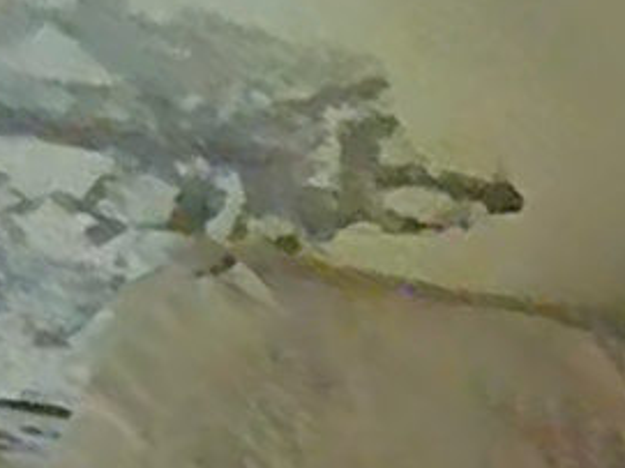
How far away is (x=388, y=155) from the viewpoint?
42.42 inches

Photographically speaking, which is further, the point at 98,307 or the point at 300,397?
the point at 98,307

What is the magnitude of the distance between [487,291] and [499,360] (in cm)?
7.1

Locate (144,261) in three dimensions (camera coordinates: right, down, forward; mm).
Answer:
(-148, 25, 1232)

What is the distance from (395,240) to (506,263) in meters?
0.088

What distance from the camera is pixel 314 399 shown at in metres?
1.064

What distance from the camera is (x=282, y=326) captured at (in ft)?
3.668

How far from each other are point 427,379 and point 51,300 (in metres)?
0.393

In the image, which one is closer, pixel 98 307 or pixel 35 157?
pixel 35 157

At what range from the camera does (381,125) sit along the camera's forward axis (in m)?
1.059

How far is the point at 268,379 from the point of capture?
1081 mm

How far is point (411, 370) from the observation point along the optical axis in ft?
3.484

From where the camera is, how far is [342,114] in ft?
3.446

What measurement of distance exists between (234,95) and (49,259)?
0.282 m

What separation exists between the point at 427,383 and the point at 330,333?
9.4cm

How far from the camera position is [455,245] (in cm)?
113.5

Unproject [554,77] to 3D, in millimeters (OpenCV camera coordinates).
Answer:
(182, -120, 1103)

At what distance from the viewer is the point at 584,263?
3.768ft

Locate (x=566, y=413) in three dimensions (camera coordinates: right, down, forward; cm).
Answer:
(19.1, 13.7, 111.8)

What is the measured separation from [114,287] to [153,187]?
0.439 ft
